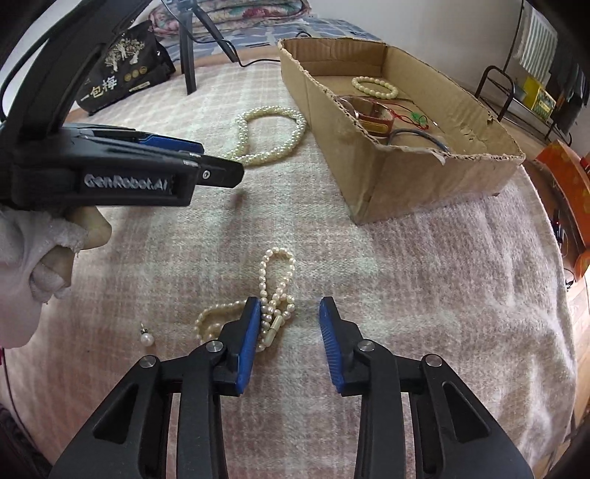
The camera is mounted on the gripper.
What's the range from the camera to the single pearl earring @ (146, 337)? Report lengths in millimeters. 109mm
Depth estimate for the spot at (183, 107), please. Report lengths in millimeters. 229mm
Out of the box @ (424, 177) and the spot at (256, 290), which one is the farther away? the spot at (256, 290)
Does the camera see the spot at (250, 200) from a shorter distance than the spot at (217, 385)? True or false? false
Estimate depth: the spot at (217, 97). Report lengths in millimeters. 234mm
